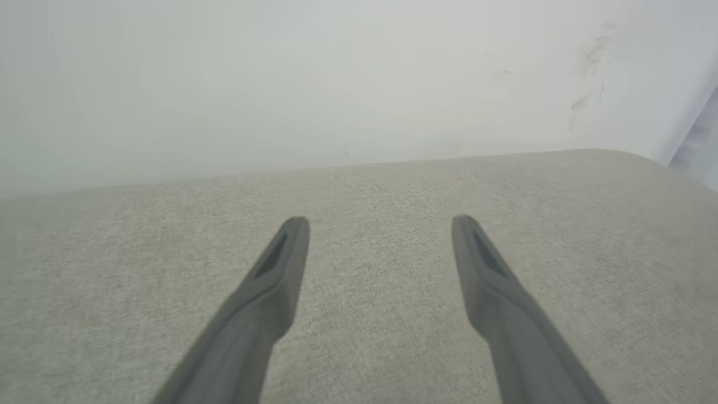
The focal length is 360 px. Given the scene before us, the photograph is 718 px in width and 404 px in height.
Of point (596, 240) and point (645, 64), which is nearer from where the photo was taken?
point (596, 240)

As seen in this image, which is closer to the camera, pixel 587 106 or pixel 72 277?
pixel 72 277

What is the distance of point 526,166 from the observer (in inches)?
16.20

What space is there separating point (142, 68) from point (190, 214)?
8.85 inches

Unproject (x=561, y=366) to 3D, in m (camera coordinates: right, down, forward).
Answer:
(0.034, 0.028, 0.057)

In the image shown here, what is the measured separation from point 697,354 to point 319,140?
45.7 cm

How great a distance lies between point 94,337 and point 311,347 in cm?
10.6

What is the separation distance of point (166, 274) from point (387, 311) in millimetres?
133

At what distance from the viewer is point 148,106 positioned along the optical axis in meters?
0.428

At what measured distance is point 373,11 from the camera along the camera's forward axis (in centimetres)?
45.7

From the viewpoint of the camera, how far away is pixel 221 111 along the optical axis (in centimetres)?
45.7

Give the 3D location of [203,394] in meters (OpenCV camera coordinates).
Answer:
(-0.026, 0.033, 0.064)

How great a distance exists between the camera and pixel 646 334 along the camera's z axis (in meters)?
0.206

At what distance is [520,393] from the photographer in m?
0.059

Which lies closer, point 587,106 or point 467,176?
point 467,176

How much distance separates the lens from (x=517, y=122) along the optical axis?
64.0 cm

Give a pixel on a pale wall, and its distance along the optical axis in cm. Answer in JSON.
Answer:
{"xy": [292, 58], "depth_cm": 45.5}

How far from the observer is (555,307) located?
220 mm
